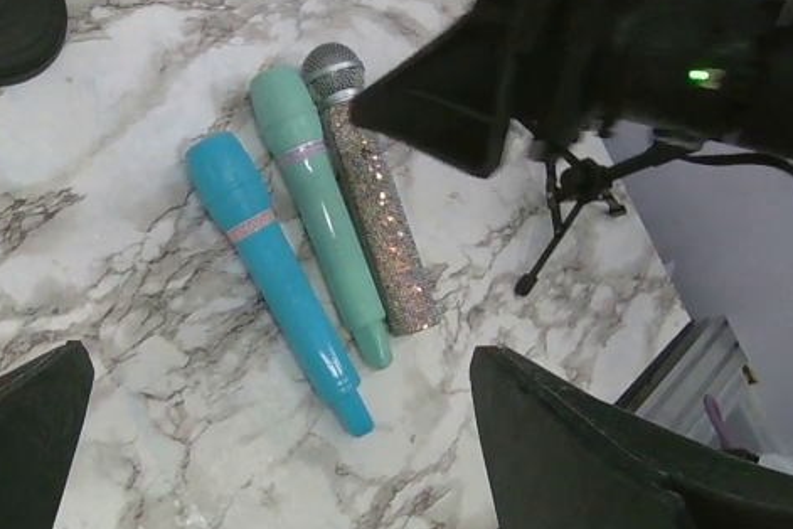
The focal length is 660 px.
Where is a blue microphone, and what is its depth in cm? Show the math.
Location: (231, 187)
Edge pixels: (202, 139), (373, 426)
Span in pixels = √((373 - 202)² + (426 - 139)²) = 334 px
True span ≈ 23.4 cm
Depth = focal length × true span / span in pixels = 660 × 23.4 / 334 = 46.2 cm
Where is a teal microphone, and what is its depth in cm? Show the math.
Location: (287, 120)
Edge pixels: (270, 69), (371, 364)
Span in pixels = √((371 - 270)² + (364 - 69)²) = 312 px
True span ≈ 22.9 cm
Depth = focal length × true span / span in pixels = 660 × 22.9 / 312 = 48.4 cm
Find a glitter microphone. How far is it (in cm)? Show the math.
Location: (332, 71)
Edge pixels: (323, 44), (421, 329)
Span in pixels = √((421 - 323)² + (329 - 44)²) = 301 px
True span ≈ 23.0 cm
Depth = focal length × true span / span in pixels = 660 × 23.0 / 301 = 50.4 cm
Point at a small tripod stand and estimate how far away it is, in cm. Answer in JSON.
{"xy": [583, 184], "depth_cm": 60.4}
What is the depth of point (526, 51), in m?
0.240
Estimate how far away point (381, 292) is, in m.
0.509
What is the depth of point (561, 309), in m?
0.638
